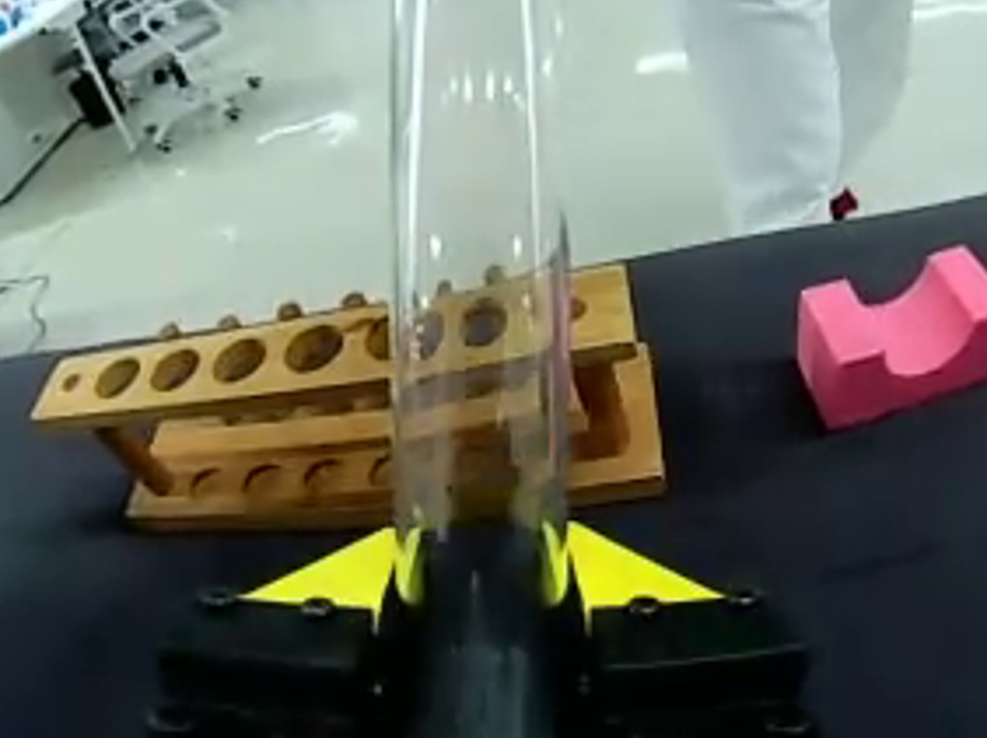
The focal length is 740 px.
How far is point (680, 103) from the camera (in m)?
2.082
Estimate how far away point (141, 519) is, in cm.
29.7
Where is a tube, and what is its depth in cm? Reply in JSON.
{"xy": [484, 274], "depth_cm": 8.7}
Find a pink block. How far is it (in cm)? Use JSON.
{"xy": [873, 362], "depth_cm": 23.5}
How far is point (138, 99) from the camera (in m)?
3.253
